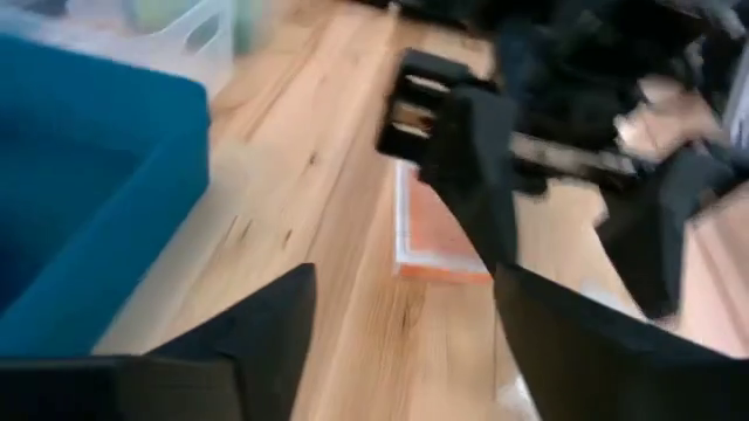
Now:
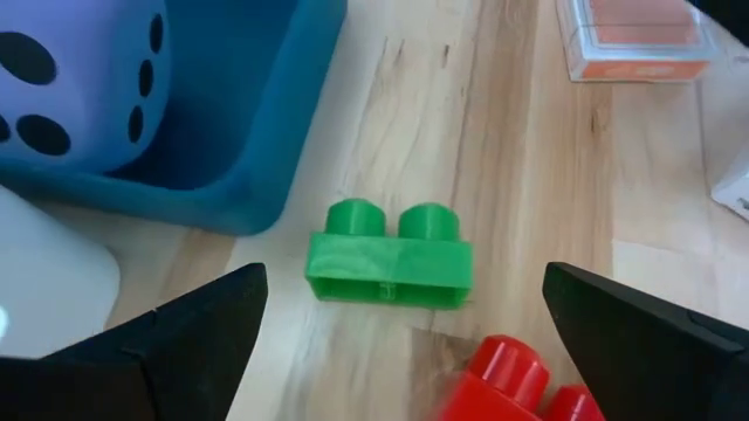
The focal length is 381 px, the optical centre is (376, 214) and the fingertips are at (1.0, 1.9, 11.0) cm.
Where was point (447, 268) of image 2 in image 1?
out of view
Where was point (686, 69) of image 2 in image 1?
[480, 280]
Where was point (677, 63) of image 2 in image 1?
[470, 275]
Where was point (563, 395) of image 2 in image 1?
out of view
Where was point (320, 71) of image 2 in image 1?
[165, 230]
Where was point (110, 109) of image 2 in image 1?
out of view
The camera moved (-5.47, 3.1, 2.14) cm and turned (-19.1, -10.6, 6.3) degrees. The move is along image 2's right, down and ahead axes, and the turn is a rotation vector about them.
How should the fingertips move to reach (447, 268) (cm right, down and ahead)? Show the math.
In image 1: out of view, so can't triangulate
Depth by eye ≈ 14.3 cm
Right of the camera = (x − centre x) × depth / focal length = (447 − 376) × 14.3 / 381 = 2.7 cm
Down from the camera = (y − centre y) × depth / focal length = (268 − 214) × 14.3 / 381 = 2.0 cm
From the fingertips = (right, down, depth) − fingertips = (2.7, 2.0, 14.3) − (1.0, 1.9, 11.0) = (1.7, 0.1, 3.3) cm
Would closing now pinch that exact spot? no
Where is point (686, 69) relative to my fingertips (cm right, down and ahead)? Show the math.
In image 1: (480, 280)
Lens distortion: small
With the camera's turn undone = (480, 280) rotated by (19.1, 10.6, -6.3) degrees = (562, 135)
Shift in x = 562 − 686 = -124 px
Pixels from centre = 562 − 376 = 186 px
Depth = (focal length × move right − pixels from centre × move ahead) / shift = (381 × (-5.47) − 186 × 2.14) / (-124) = (-2084.07 − 398.04) / (-124) = -2482.11 / (-124) = 20.0 cm
Right of the camera ≈ 16.5 cm
Down from the camera ≈ -7.7 cm
From the fingertips = (right, down, depth) − fingertips = (16.5, -7.7, 20.0) − (1.0, 1.9, 11.0) = (15.5, -9.6, 9.0) cm
Would closing now pinch that exact spot? no
